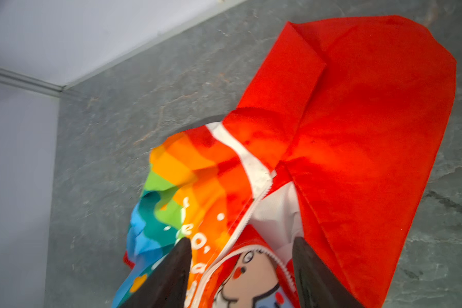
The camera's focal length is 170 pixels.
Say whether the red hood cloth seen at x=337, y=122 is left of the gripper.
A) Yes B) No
B) No
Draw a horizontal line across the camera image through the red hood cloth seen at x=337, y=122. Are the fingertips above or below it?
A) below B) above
A) below
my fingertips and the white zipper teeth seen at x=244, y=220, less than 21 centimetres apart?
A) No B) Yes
B) Yes
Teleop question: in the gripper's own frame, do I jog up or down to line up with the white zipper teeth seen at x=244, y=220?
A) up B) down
B) down
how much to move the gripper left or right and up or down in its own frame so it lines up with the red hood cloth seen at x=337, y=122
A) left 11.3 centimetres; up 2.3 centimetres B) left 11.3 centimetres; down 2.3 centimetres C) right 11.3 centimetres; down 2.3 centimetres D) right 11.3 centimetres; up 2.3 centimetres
D) right 11.3 centimetres; up 2.3 centimetres
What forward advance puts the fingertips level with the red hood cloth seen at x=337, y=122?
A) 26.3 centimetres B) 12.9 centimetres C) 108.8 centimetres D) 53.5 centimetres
B) 12.9 centimetres
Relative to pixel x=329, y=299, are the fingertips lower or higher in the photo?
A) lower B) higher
B) higher
